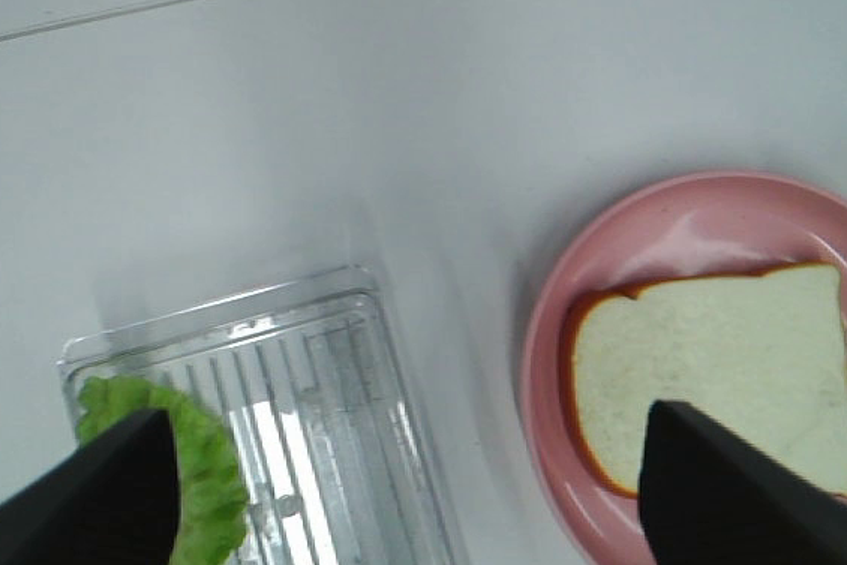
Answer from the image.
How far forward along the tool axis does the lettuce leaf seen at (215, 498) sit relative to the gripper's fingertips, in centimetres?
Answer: ~18.1 centimetres
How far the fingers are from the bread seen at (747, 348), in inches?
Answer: ~10.7 inches
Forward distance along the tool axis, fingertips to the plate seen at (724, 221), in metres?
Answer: ~0.243 metres
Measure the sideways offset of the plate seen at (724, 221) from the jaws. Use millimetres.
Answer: 159 millimetres to the right
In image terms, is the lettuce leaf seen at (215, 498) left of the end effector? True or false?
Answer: true
